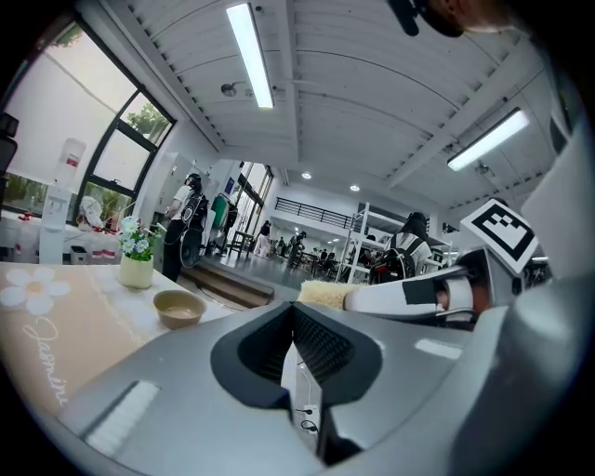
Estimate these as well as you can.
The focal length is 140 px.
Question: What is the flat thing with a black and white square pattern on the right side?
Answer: A printed square marker

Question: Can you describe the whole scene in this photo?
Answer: A wide-angle view past a gripper's dark jaws shows a table in a large, bright indoor room. A small bowl and a pot of flowers are on the table, and people are standing further back. Long lights hang from the pale ceiling, and there are large windows on the left.

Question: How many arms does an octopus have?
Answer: An octopus has eight arms.

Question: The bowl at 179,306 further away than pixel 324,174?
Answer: nope

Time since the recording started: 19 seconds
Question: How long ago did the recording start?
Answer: 19 seconds

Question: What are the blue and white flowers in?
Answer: A pale pot

